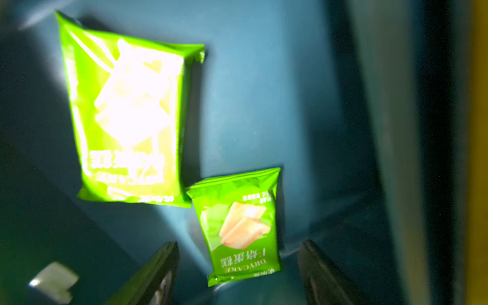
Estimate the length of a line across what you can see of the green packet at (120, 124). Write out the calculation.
Real size ≈ 8.4 cm
Edge pixels: (114, 200), (129, 37)
Size in pixels = √((129 - 114)² + (200 - 37)²) = 164 px
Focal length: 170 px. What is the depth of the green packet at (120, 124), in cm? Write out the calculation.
Distance = focal length × real size / size in pixels = 170 × 8.4 / 164 = 8.7 cm
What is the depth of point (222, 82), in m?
0.104
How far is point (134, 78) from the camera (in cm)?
8.7
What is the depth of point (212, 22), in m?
0.096
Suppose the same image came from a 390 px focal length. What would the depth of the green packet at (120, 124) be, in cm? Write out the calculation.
Distance = focal length × real size / size in pixels = 390 × 8.4 / 164 = 20.0 cm
